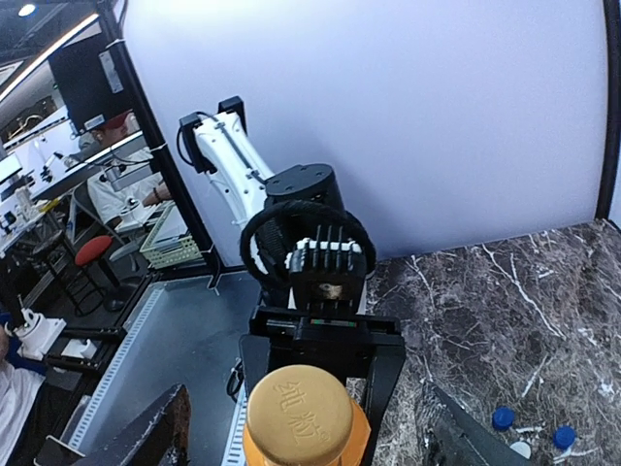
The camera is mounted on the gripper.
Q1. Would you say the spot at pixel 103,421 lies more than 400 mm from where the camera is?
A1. yes

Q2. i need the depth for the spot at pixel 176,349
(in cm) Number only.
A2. 65.2

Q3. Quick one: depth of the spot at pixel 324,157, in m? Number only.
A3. 0.647

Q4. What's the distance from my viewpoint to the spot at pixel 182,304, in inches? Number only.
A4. 30.7

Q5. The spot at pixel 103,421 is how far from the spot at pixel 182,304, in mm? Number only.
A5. 350

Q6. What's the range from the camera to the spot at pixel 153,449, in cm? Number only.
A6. 6.6

